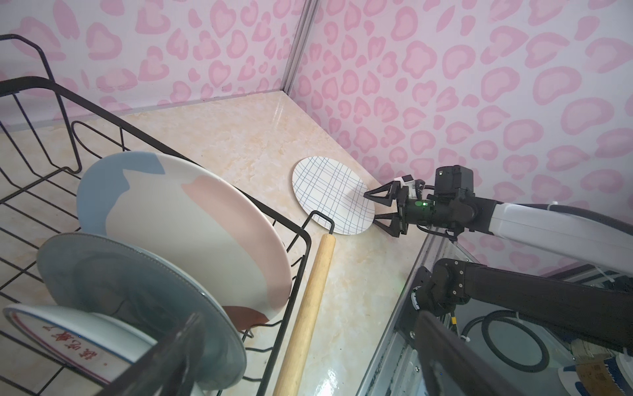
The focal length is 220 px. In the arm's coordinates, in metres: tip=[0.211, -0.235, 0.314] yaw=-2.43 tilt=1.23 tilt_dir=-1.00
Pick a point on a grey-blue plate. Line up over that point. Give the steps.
Grey-blue plate: pixel (104, 277)
Where the gripper would land: (237, 376)
Offset right in the picture ≈ -0.143 m
Offset up in the picture ≈ 0.070 m
Picture right, in the arm's axes = (cos(yaw), sin(yaw)) = (cos(-2.43), sin(-2.43)) = (-0.757, -0.653)
Picture up, in the arm's axes = (-sin(yaw), cos(yaw)) = (0.653, -0.757)
Move = offset right * picture right + offset up * picture up = -0.143 * (-0.757, -0.653) + 0.070 * (0.653, -0.757) = (0.154, 0.040) m
Goal = tip + move = (0.211, -0.235) + (0.154, 0.040) = (0.365, -0.195) m
Distance to move = sqrt(0.154^2 + 0.040^2) = 0.159 m
Already lined up (within 0.02 m)? 0.159 >= 0.02, so no
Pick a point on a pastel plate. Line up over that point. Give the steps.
Pastel plate: pixel (152, 201)
Where the gripper would land: (237, 376)
Offset right in the picture ≈ -0.118 m
Offset up in the picture ≈ 0.124 m
Picture right, in the arm's axes = (cos(yaw), sin(yaw)) = (cos(-2.43), sin(-2.43)) = (-0.757, -0.653)
Picture up, in the arm's axes = (-sin(yaw), cos(yaw)) = (0.653, -0.757)
Move = offset right * picture right + offset up * picture up = -0.118 * (-0.757, -0.653) + 0.124 * (0.653, -0.757) = (0.170, -0.017) m
Goal = tip + move = (0.211, -0.235) + (0.170, -0.017) = (0.381, -0.252) m
Distance to move = sqrt(0.170^2 + (-0.017)^2) = 0.171 m
Already lined up (within 0.02 m)? 0.171 >= 0.02, so no
